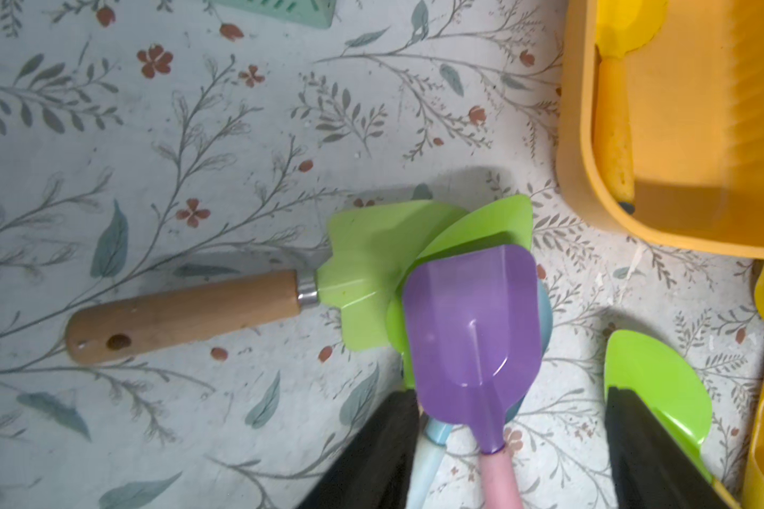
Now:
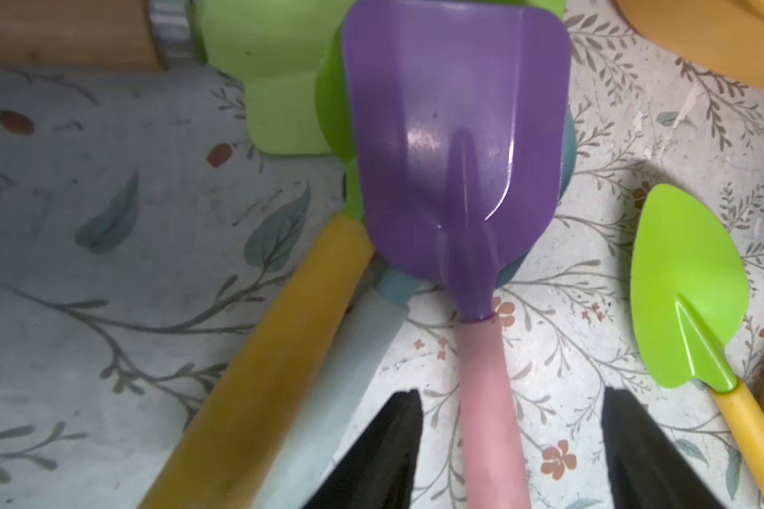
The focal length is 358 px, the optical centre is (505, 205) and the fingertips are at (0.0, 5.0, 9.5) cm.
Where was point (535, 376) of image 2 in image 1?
[543, 489]
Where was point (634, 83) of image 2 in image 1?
[592, 253]
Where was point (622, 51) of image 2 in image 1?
[580, 234]
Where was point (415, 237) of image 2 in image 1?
[448, 399]
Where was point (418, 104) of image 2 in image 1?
[444, 324]
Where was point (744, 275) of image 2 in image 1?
[706, 385]
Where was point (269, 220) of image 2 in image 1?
[354, 392]
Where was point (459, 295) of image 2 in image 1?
[479, 434]
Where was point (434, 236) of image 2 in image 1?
[460, 395]
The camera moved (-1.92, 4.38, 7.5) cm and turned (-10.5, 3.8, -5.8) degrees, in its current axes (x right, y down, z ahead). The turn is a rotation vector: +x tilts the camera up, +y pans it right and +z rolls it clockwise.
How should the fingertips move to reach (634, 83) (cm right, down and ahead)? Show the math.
Match in image 1: (592, 253)
Lens distortion: small, but non-square pixels can throw off triangulation
Depth ≈ 16.6 cm
Right of the camera ≈ 6.0 cm
Down from the camera ≈ -5.3 cm
From the fingertips = (right, down, depth) - fingertips = (6.0, -5.3, 16.6) - (0.0, 5.0, 9.5) = (6.0, -10.3, 7.1) cm
Between the fingers? no
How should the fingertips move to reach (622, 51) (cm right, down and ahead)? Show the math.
Match in image 1: (580, 234)
Lens distortion: small, but non-square pixels can throw off triangulation
Depth ≈ 16.3 cm
Right of the camera ≈ 5.4 cm
Down from the camera ≈ -6.6 cm
From the fingertips = (right, down, depth) - fingertips = (5.4, -6.6, 16.3) - (0.0, 5.0, 9.5) = (5.4, -11.6, 6.8) cm
Between the fingers? no
